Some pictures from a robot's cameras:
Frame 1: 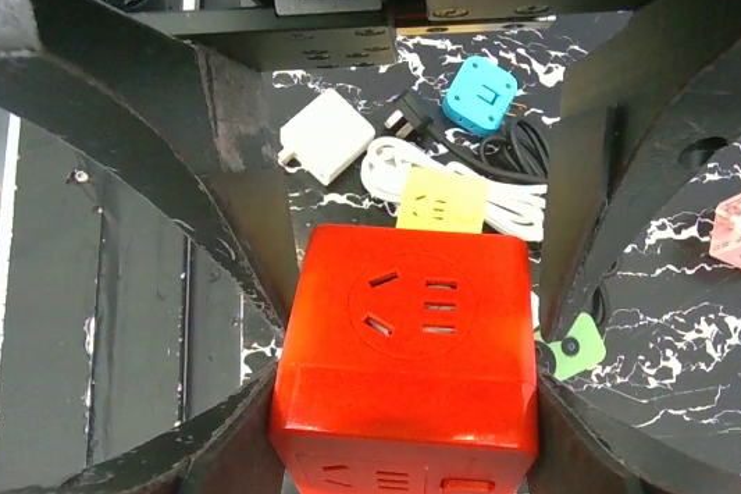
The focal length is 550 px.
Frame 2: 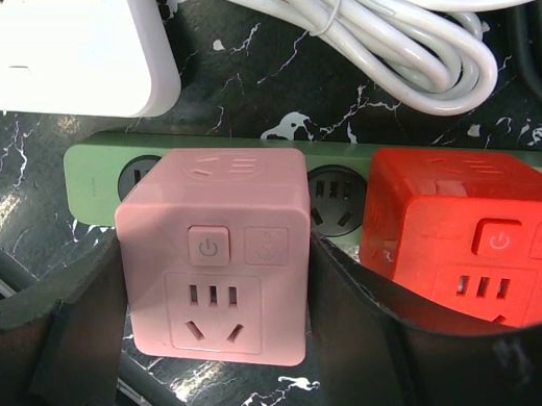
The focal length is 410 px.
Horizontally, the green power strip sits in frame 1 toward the right.
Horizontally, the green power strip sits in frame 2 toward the left.
